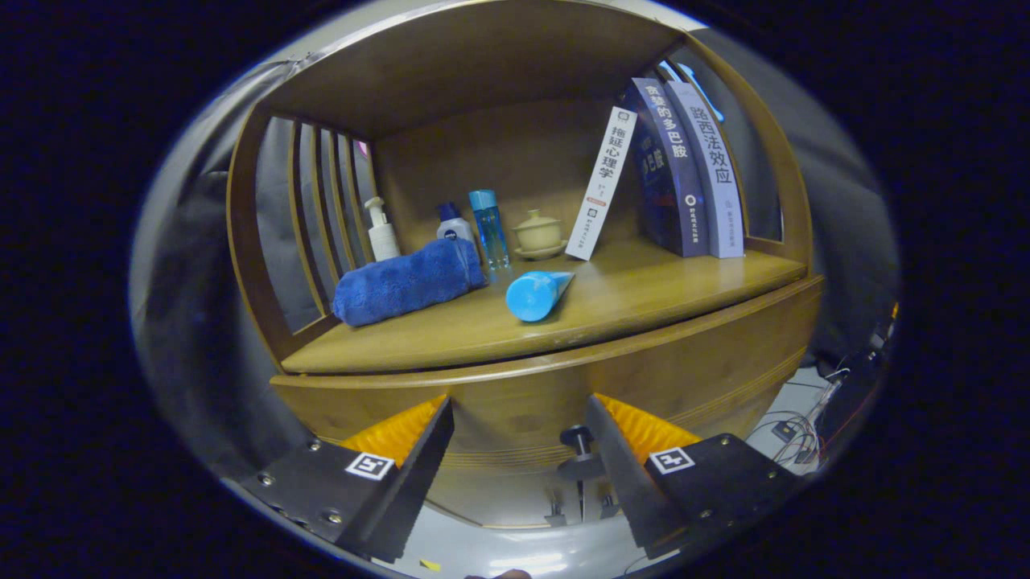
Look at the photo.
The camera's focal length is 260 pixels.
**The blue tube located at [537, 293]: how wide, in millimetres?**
32 mm, roughly.

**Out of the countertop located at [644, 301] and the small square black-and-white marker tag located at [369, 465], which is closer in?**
Closer: the small square black-and-white marker tag

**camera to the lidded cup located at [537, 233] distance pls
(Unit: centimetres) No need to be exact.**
38 cm or so.

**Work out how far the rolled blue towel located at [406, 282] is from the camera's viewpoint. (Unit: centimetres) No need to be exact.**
About 25 cm from the camera.

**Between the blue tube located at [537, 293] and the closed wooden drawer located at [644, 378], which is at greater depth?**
The more distant is the blue tube.

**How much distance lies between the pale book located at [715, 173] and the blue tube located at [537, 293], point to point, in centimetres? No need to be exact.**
About 24 cm, straight-line.

